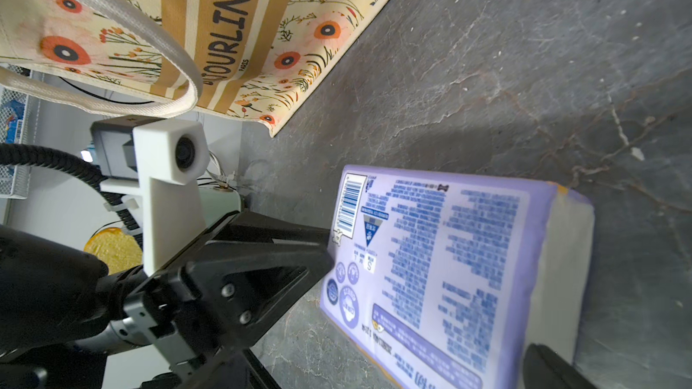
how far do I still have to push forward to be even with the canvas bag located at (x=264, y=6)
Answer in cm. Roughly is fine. Approx. 25 cm
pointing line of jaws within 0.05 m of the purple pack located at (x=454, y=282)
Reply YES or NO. YES
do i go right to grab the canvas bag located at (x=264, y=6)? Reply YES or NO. NO
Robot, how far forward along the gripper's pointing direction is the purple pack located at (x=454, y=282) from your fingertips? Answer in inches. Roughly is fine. Approx. 1 in
